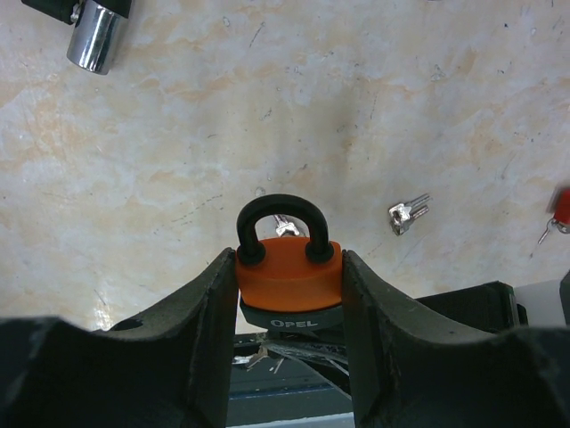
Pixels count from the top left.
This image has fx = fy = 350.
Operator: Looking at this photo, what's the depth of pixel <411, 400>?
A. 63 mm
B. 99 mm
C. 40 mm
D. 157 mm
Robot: A. 63 mm
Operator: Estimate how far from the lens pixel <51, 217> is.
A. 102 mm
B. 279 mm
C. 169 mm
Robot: B. 279 mm
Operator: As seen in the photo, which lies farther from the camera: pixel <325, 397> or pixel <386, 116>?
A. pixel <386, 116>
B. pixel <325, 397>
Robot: B. pixel <325, 397>
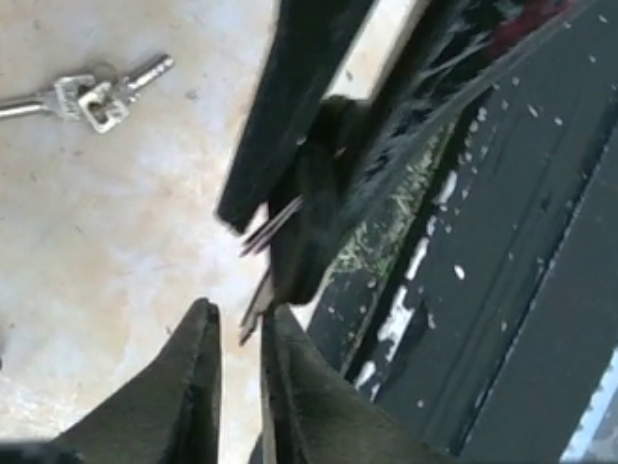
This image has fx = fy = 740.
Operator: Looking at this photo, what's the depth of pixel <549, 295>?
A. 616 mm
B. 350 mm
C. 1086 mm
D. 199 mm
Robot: B. 350 mm
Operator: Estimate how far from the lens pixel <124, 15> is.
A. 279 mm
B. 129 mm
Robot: A. 279 mm
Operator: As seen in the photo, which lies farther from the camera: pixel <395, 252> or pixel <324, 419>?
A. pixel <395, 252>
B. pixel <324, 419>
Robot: A. pixel <395, 252>
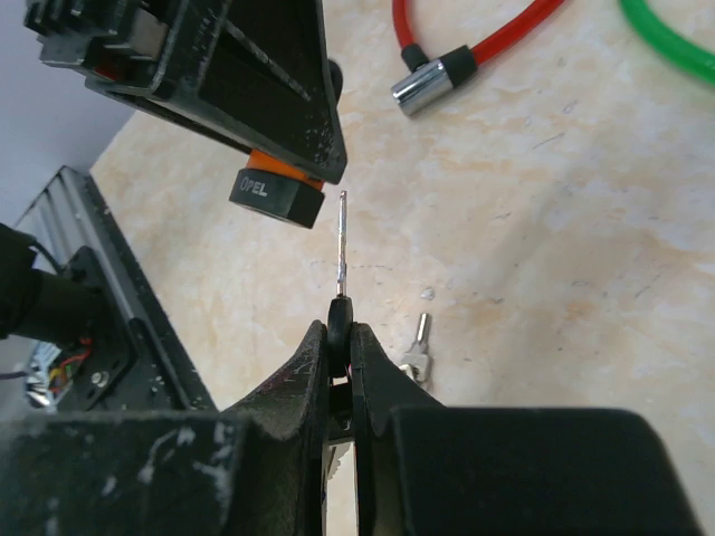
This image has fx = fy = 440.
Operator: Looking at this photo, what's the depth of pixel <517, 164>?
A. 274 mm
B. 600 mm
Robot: A. 274 mm
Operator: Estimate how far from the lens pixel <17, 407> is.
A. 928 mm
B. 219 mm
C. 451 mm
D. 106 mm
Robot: C. 451 mm
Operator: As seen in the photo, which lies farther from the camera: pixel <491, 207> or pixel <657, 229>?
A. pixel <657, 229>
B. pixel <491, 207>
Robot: B. pixel <491, 207>
